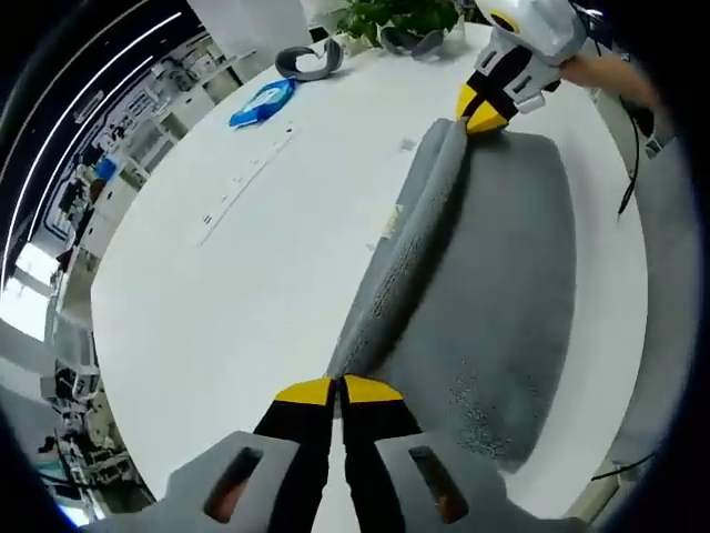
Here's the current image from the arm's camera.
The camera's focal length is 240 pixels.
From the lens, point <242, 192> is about 30.2 centimeters away.
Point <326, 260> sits 21.7 centimeters from the camera.
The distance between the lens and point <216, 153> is 39.9 centimeters.
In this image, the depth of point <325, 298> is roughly 20.3 centimeters.
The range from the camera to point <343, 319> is 19.1 centimeters.
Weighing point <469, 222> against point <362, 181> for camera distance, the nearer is point <469, 222>.
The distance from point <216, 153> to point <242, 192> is 20.7 centimeters.
